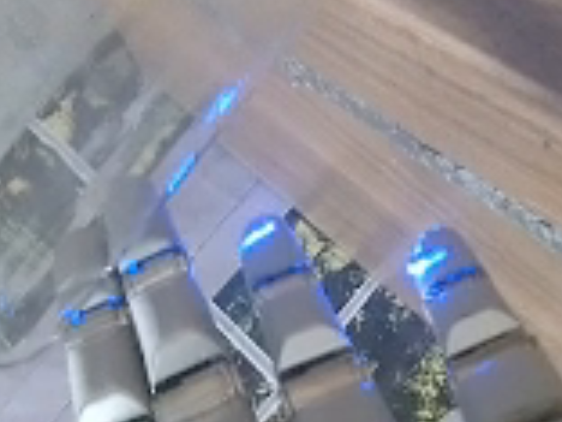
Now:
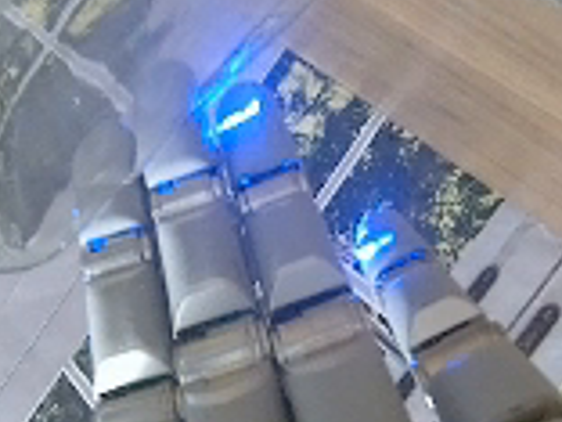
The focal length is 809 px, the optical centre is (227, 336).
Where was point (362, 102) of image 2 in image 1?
[358, 267]
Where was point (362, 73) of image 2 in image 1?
[358, 243]
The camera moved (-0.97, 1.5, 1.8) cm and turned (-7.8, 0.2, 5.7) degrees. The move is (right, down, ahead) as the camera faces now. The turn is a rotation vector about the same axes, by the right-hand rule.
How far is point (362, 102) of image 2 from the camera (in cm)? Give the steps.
Same point in image 1: (358, 267)
Lens distortion: small, but non-square pixels can throw off triangulation
Depth ≈ 59.5 cm
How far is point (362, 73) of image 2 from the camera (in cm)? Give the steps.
Same point in image 1: (358, 243)
Lens distortion: small, but non-square pixels can throw off triangulation
Depth ≈ 52.2 cm
